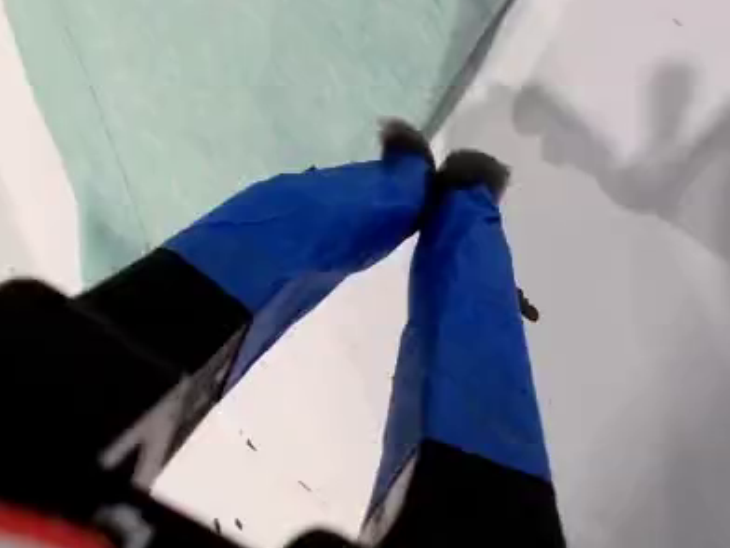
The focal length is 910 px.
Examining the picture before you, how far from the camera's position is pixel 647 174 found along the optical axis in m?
0.208

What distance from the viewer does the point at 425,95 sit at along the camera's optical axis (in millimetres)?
255

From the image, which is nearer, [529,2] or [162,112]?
[529,2]

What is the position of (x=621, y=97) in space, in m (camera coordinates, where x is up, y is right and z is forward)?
(0.041, 0.060, 0.211)

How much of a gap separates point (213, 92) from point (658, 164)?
0.172 meters

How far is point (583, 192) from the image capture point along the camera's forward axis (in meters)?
0.220

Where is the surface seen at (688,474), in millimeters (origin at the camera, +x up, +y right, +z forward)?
(-46, 75, 208)

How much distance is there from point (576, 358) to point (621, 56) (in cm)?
7.4

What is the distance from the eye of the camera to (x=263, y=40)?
0.302 m

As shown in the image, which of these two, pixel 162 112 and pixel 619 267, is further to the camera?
pixel 162 112

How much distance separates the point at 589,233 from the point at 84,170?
0.238 metres

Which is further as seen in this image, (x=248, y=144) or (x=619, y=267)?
(x=248, y=144)

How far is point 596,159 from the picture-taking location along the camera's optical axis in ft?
0.711

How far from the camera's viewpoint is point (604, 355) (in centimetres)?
22.0

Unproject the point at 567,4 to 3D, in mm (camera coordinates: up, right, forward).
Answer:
(66, 49, 220)

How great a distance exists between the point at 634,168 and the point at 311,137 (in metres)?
0.114

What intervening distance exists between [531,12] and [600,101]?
3.1 cm

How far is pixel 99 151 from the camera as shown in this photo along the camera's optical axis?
376 millimetres

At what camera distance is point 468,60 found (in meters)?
0.243

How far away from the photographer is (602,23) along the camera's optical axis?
213mm

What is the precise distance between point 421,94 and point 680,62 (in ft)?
0.257
